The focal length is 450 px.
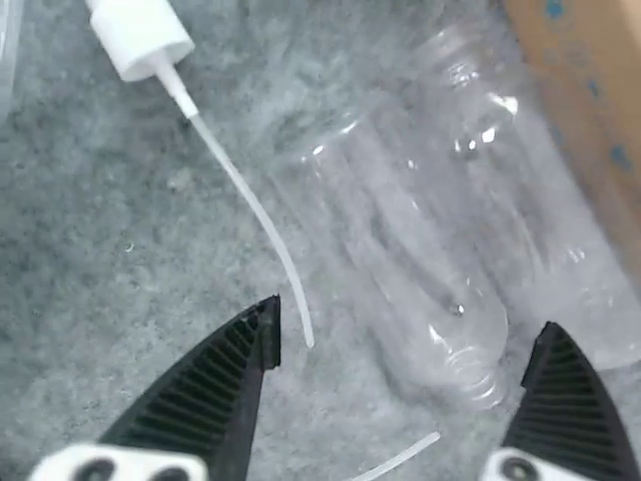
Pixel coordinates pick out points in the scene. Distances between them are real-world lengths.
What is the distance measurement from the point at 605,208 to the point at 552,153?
2.6 cm

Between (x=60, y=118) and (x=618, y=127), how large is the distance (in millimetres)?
170

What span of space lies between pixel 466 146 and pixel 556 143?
30 millimetres

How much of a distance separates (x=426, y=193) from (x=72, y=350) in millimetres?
144

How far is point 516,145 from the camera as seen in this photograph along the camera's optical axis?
0.156 metres

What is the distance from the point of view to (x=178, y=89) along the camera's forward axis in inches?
5.25

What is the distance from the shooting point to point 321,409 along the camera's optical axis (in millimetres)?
180

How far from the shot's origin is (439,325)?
173 mm

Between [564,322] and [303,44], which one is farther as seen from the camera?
[564,322]

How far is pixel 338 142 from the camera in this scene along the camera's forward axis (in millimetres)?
156

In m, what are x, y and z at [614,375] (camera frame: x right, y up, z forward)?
(0.115, -0.054, 0.183)

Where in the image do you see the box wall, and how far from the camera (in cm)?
(591,90), 12.5 cm

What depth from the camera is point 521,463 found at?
0.075 meters

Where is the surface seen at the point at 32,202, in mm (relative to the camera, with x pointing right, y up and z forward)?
(-103, 13, 157)

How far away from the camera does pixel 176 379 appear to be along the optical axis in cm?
9.9

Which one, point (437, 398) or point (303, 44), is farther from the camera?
point (437, 398)

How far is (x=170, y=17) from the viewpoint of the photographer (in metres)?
0.127
